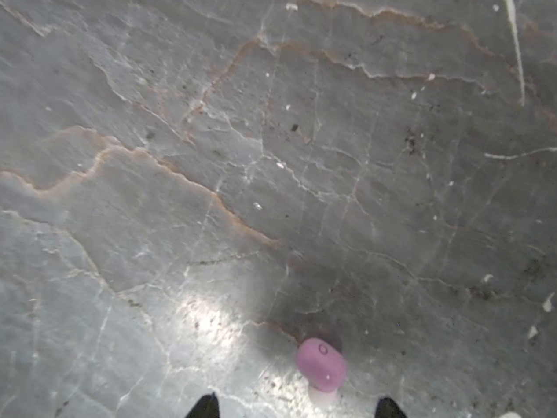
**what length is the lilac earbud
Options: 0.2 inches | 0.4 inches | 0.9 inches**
0.9 inches

